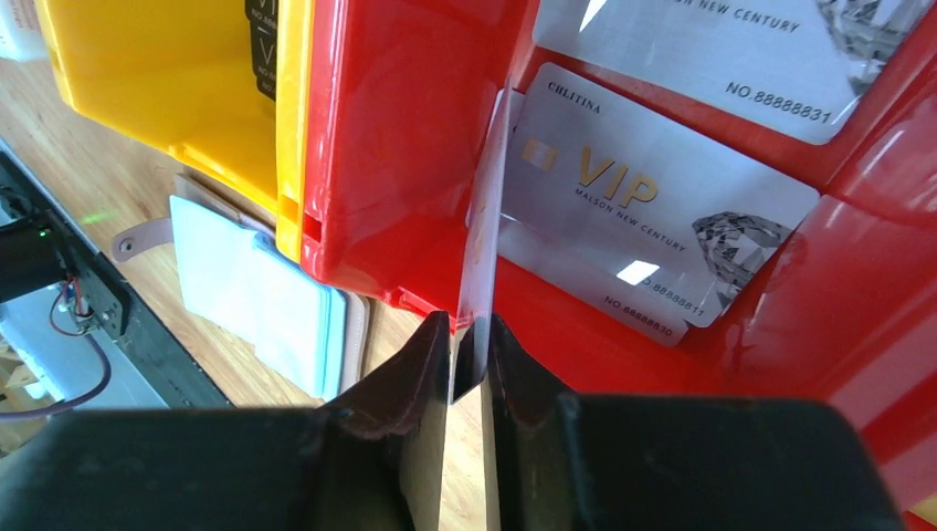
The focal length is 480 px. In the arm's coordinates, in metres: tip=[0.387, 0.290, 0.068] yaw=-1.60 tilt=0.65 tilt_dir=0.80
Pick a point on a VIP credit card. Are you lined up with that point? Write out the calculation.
VIP credit card: at (655, 205)
Going straight down, the gripper lands at: (497, 272)
Offset right in the picture: about 0.050 m
Offset up in the picture: about 0.032 m
Picture right, in the arm's axes = (cos(yaw), sin(yaw)) = (cos(-1.60), sin(-1.60)) = (-0.029, -1.000)
Picture up, in the arm's axes = (-sin(yaw), cos(yaw)) = (1.000, -0.029)
Move = offset right * picture right + offset up * picture up = 0.050 * (-0.029, -1.000) + 0.032 * (1.000, -0.029) = (0.031, -0.051) m
Target = tip + move = (0.387, 0.290) + (0.031, -0.051) = (0.418, 0.239) m
Distance to move = sqrt(0.031^2 + (-0.051)^2) = 0.060 m
Lined up (within 0.02 m)? 0.060 >= 0.02, so no
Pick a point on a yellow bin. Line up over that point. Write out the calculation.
Yellow bin: at (150, 55)
Going straight down, the gripper lands at: (497, 272)
Offset right in the picture: about -0.129 m
Offset up in the picture: about 0.076 m
Picture right, in the arm's axes = (cos(yaw), sin(yaw)) = (cos(-1.60), sin(-1.60)) = (-0.029, -1.000)
Picture up, in the arm's axes = (-sin(yaw), cos(yaw)) = (1.000, -0.029)
Move = offset right * picture right + offset up * picture up = -0.129 * (-0.029, -1.000) + 0.076 * (1.000, -0.029) = (0.080, 0.127) m
Target = tip + move = (0.387, 0.290) + (0.080, 0.127) = (0.467, 0.417) m
Distance to move = sqrt(0.080^2 + 0.127^2) = 0.150 m
Already lined up (within 0.02 m)? 0.150 >= 0.02, so no
